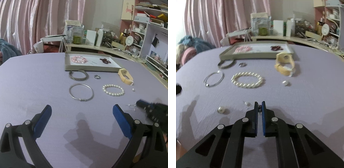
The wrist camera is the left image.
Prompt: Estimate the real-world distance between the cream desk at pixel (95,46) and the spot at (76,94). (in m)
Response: approximately 0.790m

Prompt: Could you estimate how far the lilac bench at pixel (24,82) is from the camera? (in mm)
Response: approximately 225mm

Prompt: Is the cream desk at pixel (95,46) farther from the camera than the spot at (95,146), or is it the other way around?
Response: the cream desk at pixel (95,46)

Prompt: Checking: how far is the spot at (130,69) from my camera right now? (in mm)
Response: approximately 456mm

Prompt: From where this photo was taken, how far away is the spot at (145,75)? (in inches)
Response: approximately 17.2in

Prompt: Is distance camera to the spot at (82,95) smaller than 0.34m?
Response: yep

